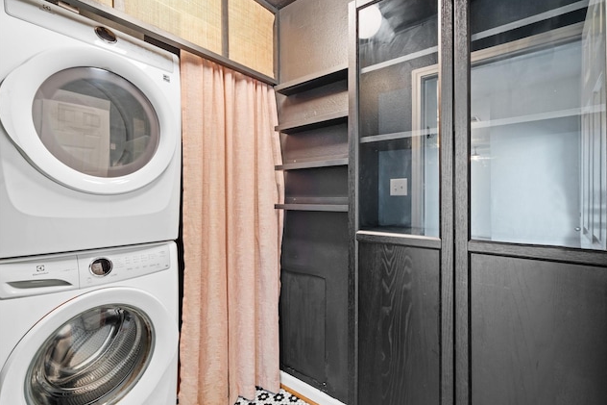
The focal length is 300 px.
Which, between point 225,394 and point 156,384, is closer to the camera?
point 156,384

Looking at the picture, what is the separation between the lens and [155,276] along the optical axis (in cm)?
132

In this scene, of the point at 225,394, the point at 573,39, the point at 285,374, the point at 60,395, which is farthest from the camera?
the point at 285,374

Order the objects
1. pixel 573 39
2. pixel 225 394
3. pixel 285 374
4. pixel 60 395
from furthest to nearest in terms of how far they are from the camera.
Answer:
pixel 285 374 > pixel 225 394 > pixel 60 395 > pixel 573 39

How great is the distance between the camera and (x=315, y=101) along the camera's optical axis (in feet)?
6.06

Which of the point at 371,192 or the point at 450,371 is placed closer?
the point at 450,371

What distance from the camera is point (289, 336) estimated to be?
1.96 meters

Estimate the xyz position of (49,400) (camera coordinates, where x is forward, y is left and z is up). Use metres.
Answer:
(1.10, 0.93, -0.73)

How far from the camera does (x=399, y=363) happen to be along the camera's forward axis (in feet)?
4.05

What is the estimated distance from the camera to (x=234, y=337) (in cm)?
172

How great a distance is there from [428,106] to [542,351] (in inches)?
36.6

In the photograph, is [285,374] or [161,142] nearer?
[161,142]

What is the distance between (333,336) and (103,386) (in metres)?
1.13

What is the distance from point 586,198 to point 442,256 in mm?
457

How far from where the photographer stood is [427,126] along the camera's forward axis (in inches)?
47.4

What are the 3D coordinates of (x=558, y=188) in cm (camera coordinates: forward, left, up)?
(97, -82, 5)

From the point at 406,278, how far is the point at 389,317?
0.19m

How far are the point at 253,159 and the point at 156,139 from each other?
21.7 inches

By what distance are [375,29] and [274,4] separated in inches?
39.9

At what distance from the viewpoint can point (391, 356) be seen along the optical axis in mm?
1253

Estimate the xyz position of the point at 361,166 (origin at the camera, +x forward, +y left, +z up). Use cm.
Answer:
(136, -26, 16)

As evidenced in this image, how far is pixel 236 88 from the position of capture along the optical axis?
1.75 meters

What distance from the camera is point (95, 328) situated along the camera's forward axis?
3.98ft
